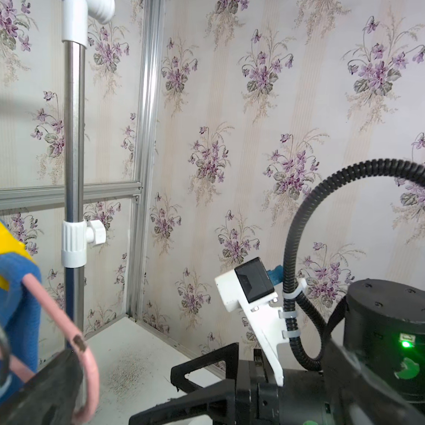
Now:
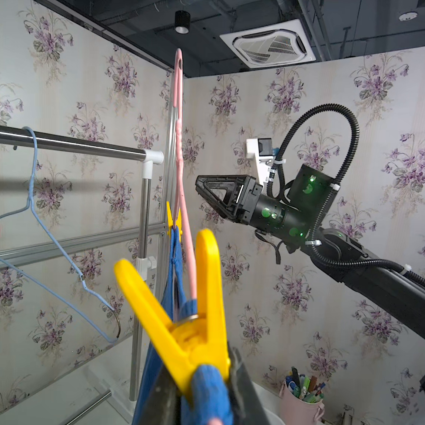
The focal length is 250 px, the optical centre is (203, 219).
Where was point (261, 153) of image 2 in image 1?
moved
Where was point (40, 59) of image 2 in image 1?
out of view
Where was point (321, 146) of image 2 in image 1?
[391, 48]
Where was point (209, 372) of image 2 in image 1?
moved
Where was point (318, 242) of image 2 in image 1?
moved
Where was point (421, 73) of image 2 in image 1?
out of view
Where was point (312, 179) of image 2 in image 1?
moved
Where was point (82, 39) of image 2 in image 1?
out of view
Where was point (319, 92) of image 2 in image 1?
out of view
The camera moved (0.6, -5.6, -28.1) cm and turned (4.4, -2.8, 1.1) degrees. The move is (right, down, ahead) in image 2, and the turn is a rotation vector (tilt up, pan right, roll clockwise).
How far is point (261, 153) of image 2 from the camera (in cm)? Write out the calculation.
Same point in image 1: it moved, so can't triangulate
Estimated depth ≈ 42.6 cm
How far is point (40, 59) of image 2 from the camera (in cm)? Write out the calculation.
Same point in image 1: out of view, so can't triangulate
Estimated depth ≈ 61.1 cm
